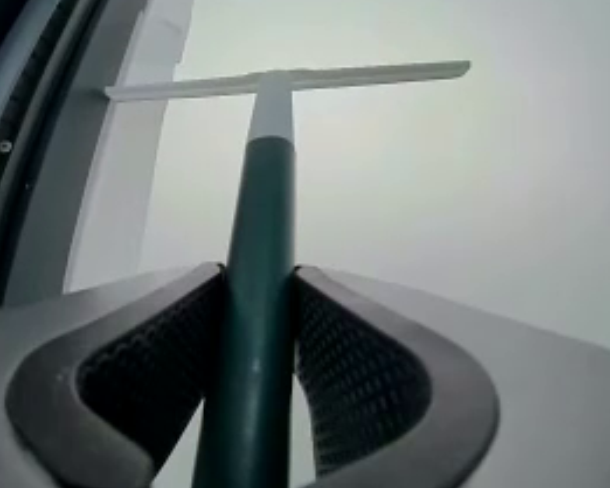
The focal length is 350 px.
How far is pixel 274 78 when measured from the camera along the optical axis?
5.75 inches

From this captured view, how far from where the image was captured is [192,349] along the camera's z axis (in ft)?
0.320

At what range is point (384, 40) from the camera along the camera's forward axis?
219mm

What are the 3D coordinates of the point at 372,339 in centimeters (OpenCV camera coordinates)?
(1.4, 2.1, 8.0)

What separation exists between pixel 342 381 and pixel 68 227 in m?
0.175

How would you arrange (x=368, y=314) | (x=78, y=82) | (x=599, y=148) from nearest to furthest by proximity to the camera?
(x=368, y=314)
(x=78, y=82)
(x=599, y=148)

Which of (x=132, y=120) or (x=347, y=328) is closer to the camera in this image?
(x=347, y=328)

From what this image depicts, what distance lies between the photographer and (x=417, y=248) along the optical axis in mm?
192

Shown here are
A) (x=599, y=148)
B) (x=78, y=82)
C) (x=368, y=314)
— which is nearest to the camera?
(x=368, y=314)

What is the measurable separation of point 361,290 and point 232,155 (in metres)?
0.139

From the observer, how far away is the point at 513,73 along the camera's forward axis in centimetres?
20.9

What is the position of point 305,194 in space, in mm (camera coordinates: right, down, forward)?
(0, -27, 200)

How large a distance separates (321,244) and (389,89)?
0.358 feet

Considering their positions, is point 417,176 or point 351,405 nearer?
point 351,405

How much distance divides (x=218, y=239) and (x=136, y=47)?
16.6cm

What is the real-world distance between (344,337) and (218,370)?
0.037 metres

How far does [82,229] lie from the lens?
0.195 m

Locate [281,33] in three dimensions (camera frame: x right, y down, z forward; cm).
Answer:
(-1.5, -15.0, 22.3)

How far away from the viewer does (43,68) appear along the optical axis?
147mm

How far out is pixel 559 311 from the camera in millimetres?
181

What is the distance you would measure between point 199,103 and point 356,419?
199 mm

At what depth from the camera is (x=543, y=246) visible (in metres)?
0.188
